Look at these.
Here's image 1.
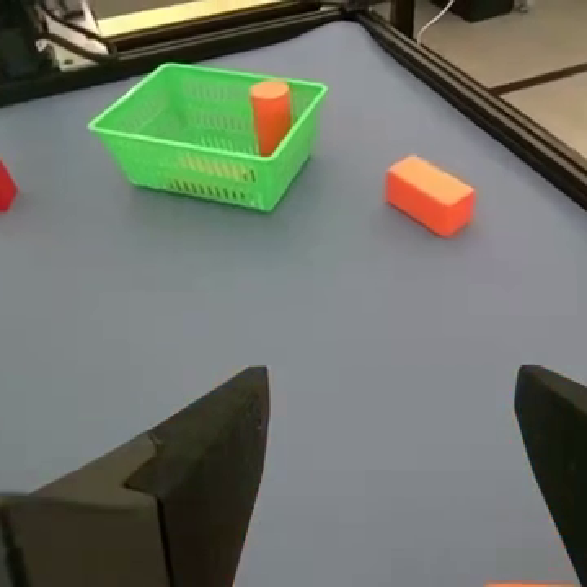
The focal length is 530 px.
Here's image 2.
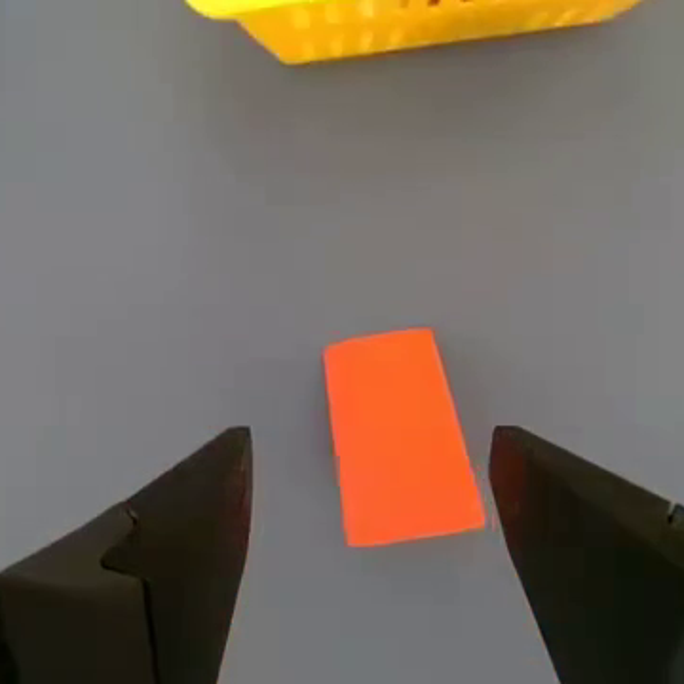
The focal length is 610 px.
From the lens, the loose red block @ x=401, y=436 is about 14 centimeters away.
